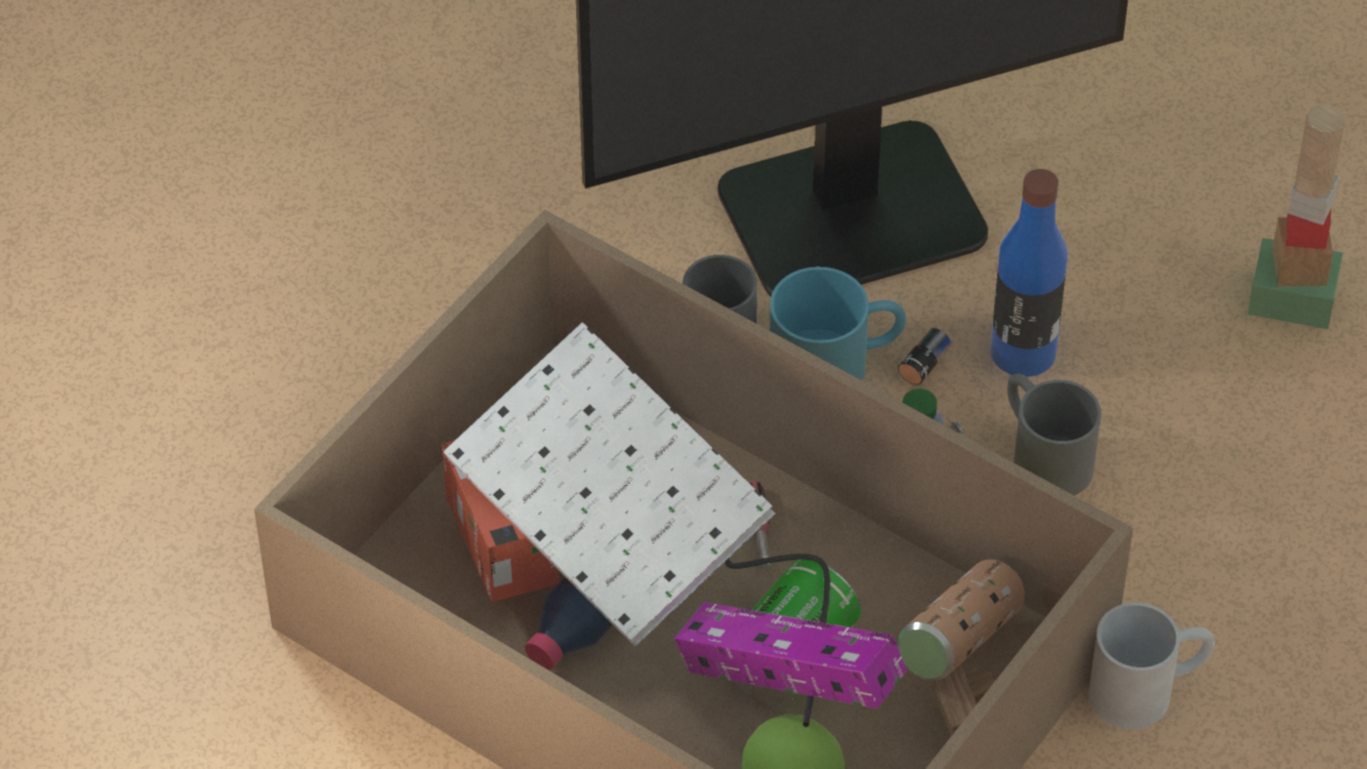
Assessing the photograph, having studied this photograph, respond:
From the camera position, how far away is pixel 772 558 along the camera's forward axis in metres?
3.246

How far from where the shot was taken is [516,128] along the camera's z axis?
3667mm

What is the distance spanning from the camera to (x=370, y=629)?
3.195 meters

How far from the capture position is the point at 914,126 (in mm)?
3654

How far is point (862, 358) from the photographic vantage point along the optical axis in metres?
3.447

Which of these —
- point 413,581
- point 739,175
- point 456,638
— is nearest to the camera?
point 456,638

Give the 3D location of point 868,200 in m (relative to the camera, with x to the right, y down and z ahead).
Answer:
(0.172, -0.171, 3.596)

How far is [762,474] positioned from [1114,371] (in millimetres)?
340

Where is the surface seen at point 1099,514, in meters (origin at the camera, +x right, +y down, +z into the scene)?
(0.341, 0.107, 3.169)

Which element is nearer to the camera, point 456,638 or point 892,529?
point 456,638

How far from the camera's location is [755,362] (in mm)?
3317

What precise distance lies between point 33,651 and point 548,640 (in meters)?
0.444

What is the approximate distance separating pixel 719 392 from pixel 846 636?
1.195 feet

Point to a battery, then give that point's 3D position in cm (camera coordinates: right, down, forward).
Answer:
(925, 356), at (21.6, -2.5, 346.0)

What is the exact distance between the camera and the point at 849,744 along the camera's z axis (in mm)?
3229

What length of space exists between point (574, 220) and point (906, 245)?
310 mm

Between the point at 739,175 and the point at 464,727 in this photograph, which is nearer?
the point at 464,727

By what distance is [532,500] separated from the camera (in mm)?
3218

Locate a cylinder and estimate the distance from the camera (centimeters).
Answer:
(1319,150), 335.3 centimeters
